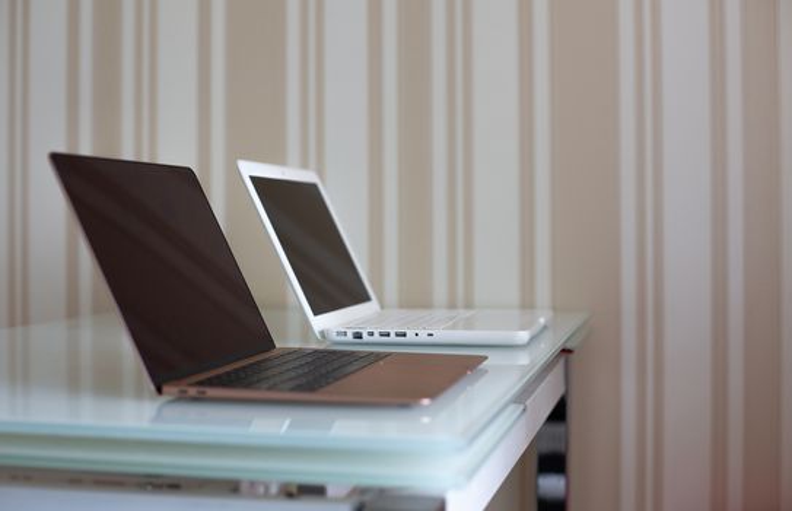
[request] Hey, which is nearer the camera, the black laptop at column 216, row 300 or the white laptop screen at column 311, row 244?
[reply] black laptop
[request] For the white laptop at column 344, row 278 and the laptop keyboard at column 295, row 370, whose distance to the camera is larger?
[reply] white laptop
